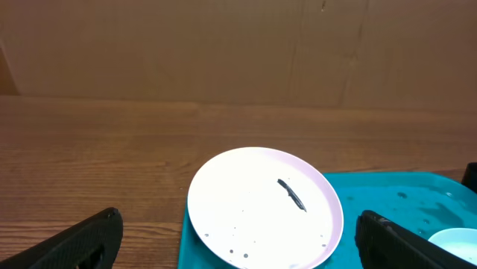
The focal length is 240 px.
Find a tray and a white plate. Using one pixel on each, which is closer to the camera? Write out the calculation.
Tray: at (425, 201), depth ~ 34.3 cm
White plate: at (254, 227), depth ~ 28.2 cm
Compare the depths: 28.2 < 34.3
Closer: white plate
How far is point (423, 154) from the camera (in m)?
0.458
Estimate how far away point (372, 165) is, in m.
0.416
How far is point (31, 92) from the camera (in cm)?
57.2
